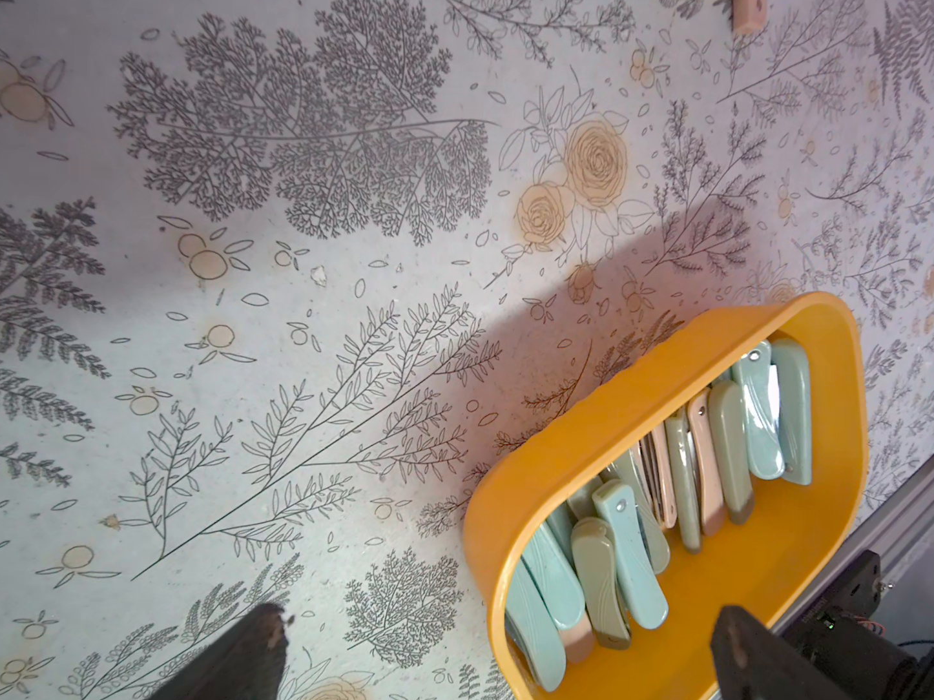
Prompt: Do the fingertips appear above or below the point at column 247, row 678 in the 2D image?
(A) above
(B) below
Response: A

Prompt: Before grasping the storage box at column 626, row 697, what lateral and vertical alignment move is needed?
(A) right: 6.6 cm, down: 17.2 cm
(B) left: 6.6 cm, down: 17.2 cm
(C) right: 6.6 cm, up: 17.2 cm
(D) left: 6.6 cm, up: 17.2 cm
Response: A

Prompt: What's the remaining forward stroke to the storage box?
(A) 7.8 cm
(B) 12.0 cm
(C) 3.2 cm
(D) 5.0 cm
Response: A

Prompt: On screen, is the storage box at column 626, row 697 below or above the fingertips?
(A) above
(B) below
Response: B

